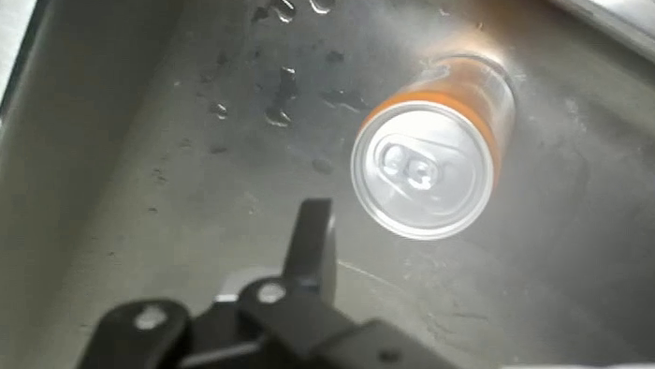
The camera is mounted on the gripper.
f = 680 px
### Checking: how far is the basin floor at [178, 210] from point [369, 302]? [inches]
4.9

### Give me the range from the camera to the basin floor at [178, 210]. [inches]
16.3

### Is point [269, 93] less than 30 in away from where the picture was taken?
yes

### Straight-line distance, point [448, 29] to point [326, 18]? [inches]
2.5

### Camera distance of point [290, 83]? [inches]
14.5

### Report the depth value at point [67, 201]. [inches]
14.5

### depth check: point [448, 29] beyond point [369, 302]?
no

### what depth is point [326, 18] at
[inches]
13.8

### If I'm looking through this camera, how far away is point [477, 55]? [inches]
13.0

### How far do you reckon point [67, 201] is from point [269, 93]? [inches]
4.6

